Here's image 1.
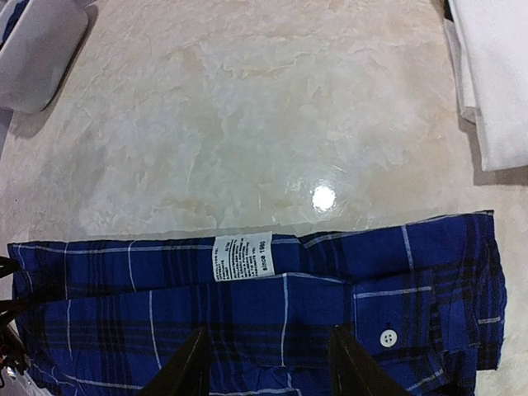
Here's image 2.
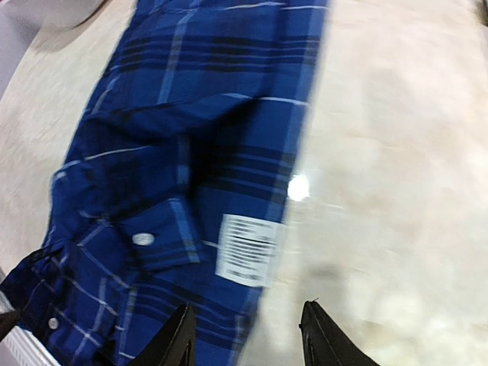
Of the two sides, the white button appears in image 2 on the left.
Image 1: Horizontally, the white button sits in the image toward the right.
